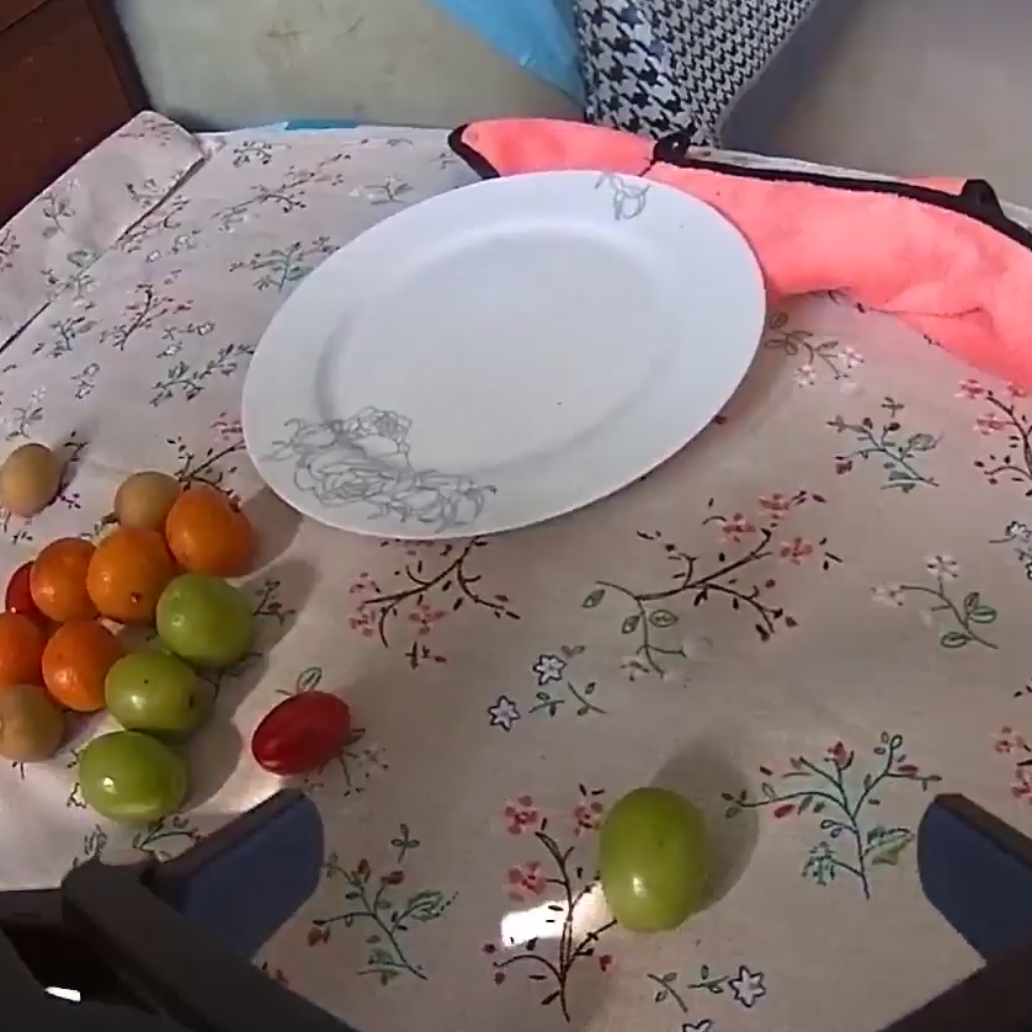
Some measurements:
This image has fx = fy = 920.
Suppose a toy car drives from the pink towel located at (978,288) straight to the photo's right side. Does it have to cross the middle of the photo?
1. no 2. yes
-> 1. no
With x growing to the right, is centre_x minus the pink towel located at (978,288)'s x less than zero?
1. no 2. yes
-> 2. yes
